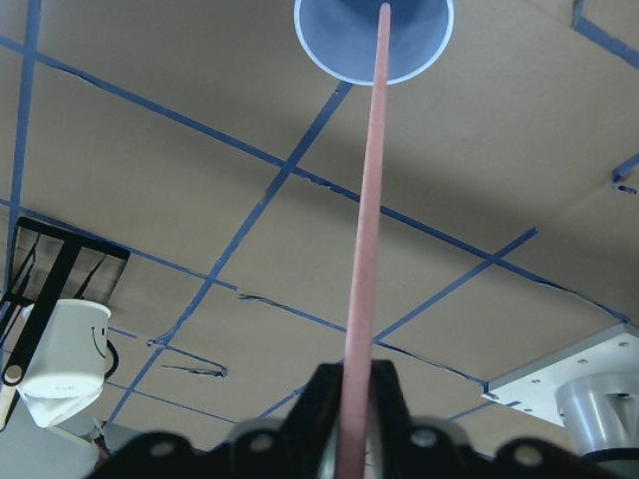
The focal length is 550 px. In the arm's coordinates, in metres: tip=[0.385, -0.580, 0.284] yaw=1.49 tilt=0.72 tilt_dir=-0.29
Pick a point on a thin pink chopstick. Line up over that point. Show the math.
Thin pink chopstick: at (366, 206)
Where the gripper would land: (393, 28)
Offset right in the image: about -0.002 m
Offset up in the image: about 0.020 m (measured in the arm's xy plane; from this camera angle, the point appears below the landing spot)
Image right, in the arm's axes = (cos(yaw), sin(yaw)) = (cos(1.49), sin(1.49)) = (0.081, 0.997)
Image up, in the arm's axes = (-sin(yaw), cos(yaw)) = (-0.997, 0.081)
Move = offset right * image right + offset up * image up = -0.002 * (0.081, 0.997) + 0.020 * (-0.997, 0.081) = (-0.020, 0.000) m
Target = tip + move = (0.385, -0.580) + (-0.020, 0.000) = (0.365, -0.580) m
Distance to move = sqrt((-0.020)^2 + 0.000^2) = 0.02000 m
Lined up already (within 0.02 m)? 0.02000 >= 0.02, so no
